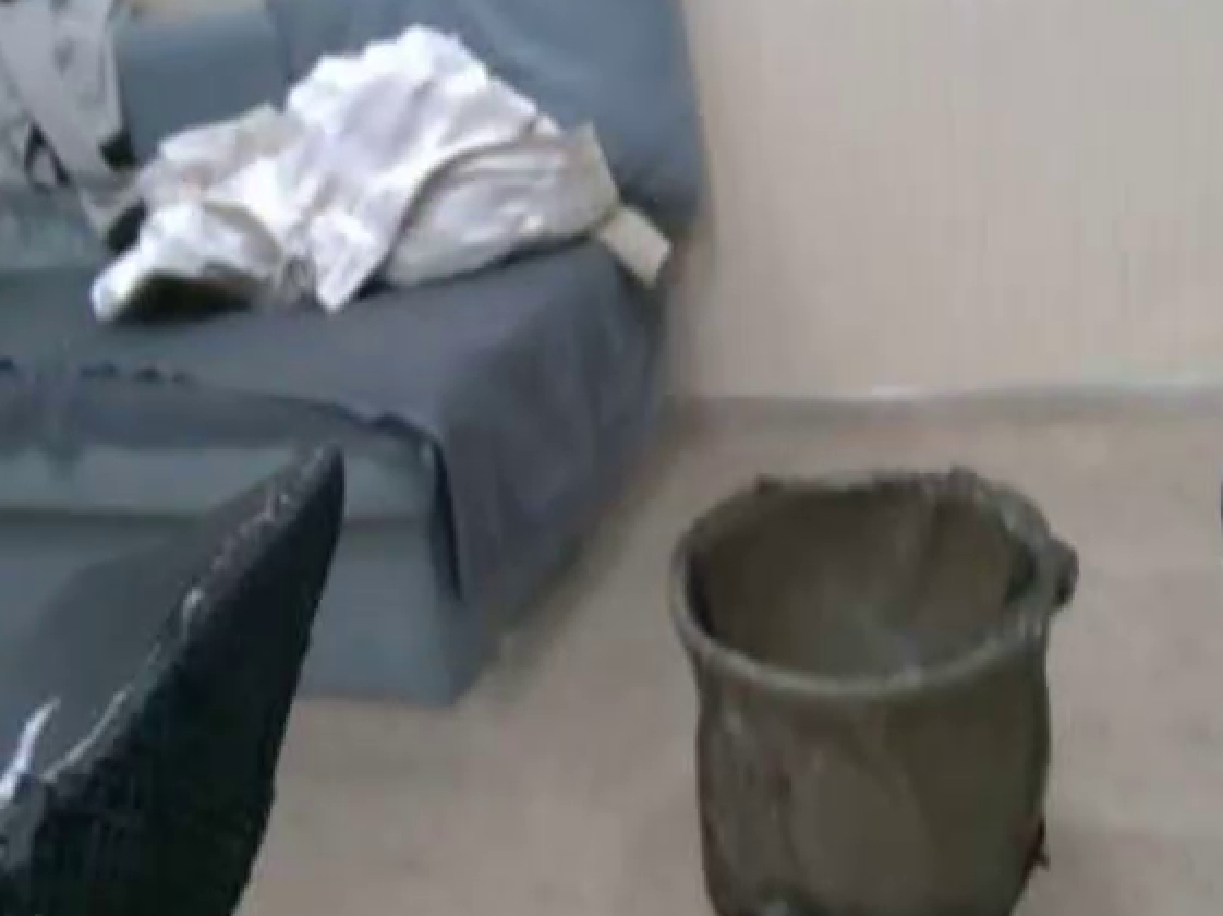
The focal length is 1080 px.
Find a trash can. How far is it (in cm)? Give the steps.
Position in the image: (875, 773)
Opposite edges: (698, 786), (1045, 786)
Apparent size = 1045 - 698 = 347 px
Physical size ≈ 20.9 cm
Distance = focal length · physical size / apparent size = 1080 · 20.9 / 347 = 65.0 cm
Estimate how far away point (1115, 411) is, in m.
1.523
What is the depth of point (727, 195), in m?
1.661
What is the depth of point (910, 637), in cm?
78.6
